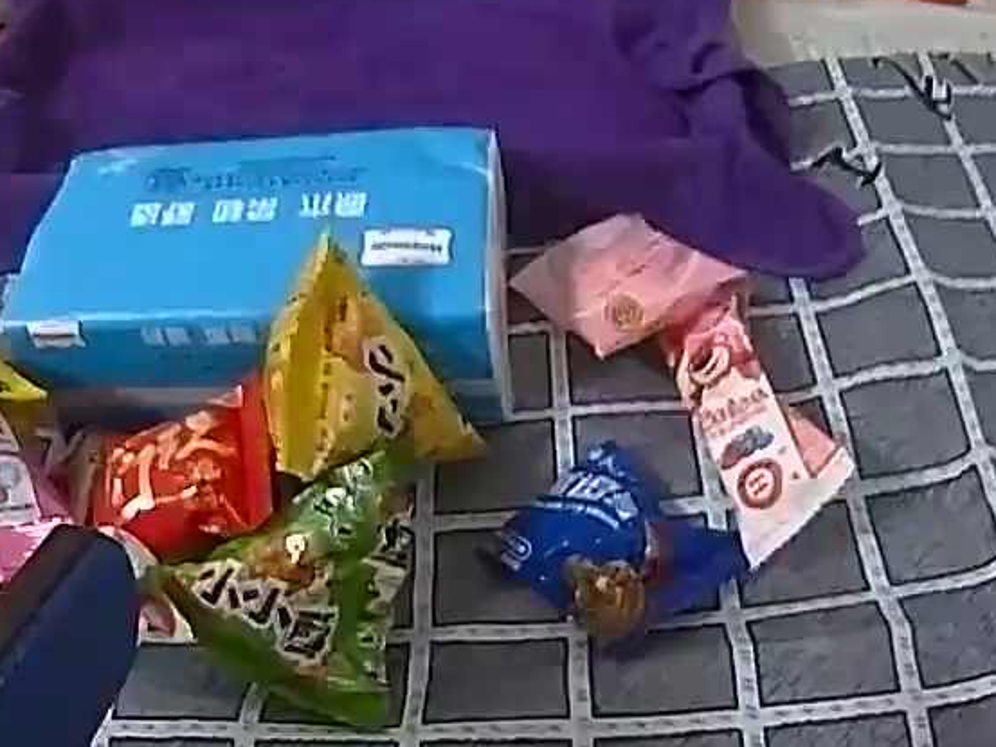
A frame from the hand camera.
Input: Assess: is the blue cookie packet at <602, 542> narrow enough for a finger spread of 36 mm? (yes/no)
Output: no
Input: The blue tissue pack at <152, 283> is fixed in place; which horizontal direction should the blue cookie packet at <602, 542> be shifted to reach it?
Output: left
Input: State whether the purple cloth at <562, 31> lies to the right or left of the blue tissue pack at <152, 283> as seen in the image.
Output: right
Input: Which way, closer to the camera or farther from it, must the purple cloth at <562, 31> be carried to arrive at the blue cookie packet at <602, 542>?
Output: closer
